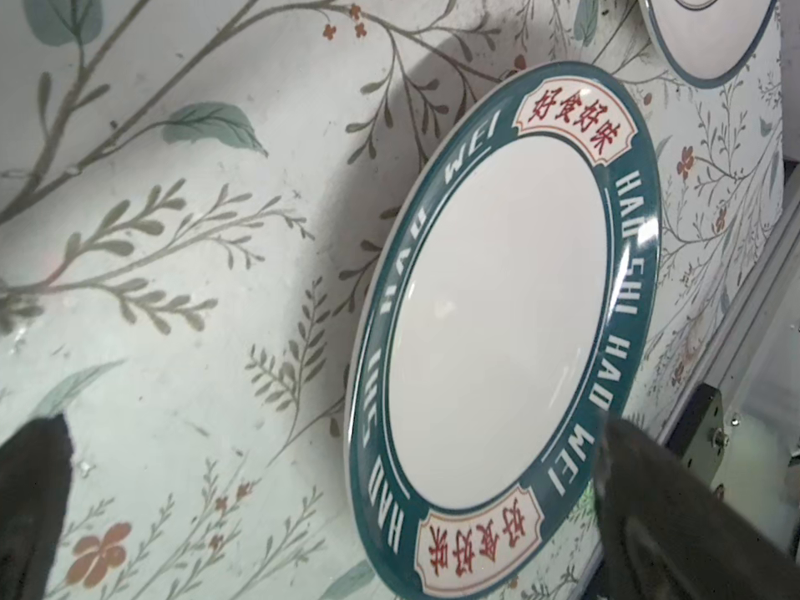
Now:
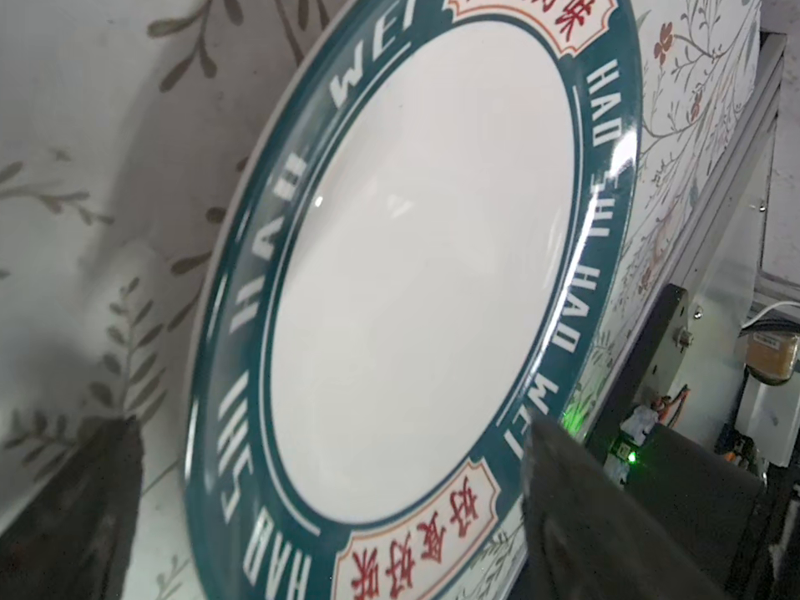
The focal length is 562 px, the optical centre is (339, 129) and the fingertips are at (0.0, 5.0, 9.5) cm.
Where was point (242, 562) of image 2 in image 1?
[368, 492]
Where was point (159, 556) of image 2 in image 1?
[306, 482]
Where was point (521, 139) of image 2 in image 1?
[564, 224]
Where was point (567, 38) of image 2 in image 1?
[599, 152]
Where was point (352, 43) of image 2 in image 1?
[460, 144]
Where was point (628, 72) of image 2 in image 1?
[648, 180]
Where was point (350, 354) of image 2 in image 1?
[433, 362]
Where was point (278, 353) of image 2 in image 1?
[396, 340]
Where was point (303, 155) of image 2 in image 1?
[426, 210]
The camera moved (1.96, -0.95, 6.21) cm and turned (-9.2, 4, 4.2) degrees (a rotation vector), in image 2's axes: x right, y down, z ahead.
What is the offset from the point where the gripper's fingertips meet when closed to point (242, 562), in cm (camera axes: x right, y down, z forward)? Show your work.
Match in image 1: (368, 492)
Lens distortion: small
Without the rotation = (368, 492) rotated by (9.2, -4, -4.2) degrees = (349, 373)
Disparity in y = 373 - 562 = -189 px
Pixels from centre = 373 - 129 = 244 px
Depth = (focal length · move down - pixels from centre · move ahead) / disparity = (562 · (-0.95) - 244 · 6.21) / (-189) = (-533.9 - 1515.24) / (-189) = -2049.14 / (-189) = 10.8 cm
Right of the camera ≈ -1.8 cm
Down from the camera ≈ 7.8 cm
Offset = (right, down, depth) - fingertips = (-1.8, 7.8, 10.8) - (0.0, 5.0, 9.5) = (-1.8, 2.8, 1.3) cm
Between the fingers? no
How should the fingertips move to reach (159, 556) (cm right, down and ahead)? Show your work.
Match in image 1: (306, 482)
Lens distortion: small
Without the rotation = (306, 482) rotated by (9.2, -4, -4.2) degrees = (292, 371)
Disparity in y = 371 - 556 = -185 px
Pixels from centre = 371 - 129 = 242 px
Depth = (focal length · move down - pixels from centre · move ahead) / disparity = (562 · (-0.95) - 242 · 6.21) / (-185) = (-533.9 - 1502.82) / (-185) = -2036.72 / (-185) = 11.0 cm
Right of the camera ≈ -3.5 cm
Down from the camera ≈ 7.9 cm
Offset = (right, down, depth) - fingertips = (-3.5, 7.9, 11.0) - (0.0, 5.0, 9.5) = (-3.5, 2.9, 1.5) cm
Between the fingers? no
